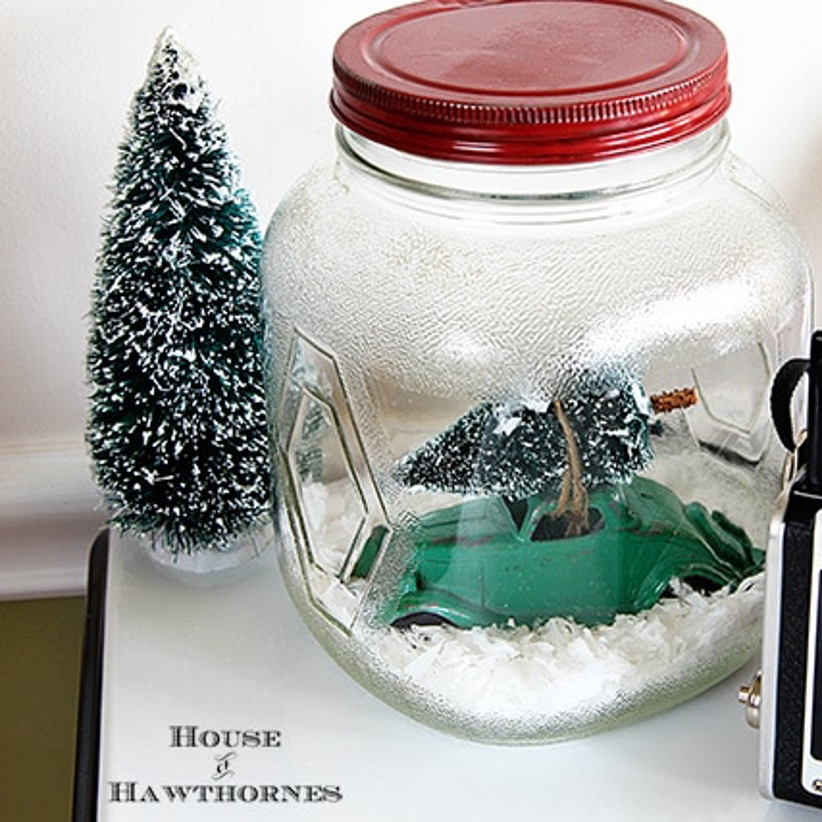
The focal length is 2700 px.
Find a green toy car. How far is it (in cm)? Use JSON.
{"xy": [561, 566], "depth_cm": 92.2}
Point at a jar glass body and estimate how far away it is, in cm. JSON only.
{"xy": [528, 424], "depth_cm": 89.4}
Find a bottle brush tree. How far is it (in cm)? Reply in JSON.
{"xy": [179, 324], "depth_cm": 96.6}
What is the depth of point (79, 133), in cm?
104.6
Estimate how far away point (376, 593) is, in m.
0.936
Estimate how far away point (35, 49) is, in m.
1.025
